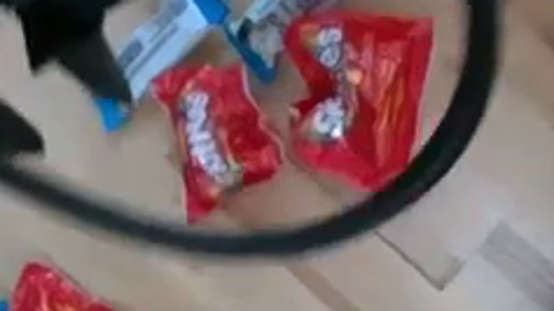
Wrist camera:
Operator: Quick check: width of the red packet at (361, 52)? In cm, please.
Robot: 5.3
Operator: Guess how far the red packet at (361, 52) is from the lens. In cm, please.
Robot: 33.6
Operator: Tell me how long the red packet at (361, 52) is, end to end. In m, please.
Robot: 0.075
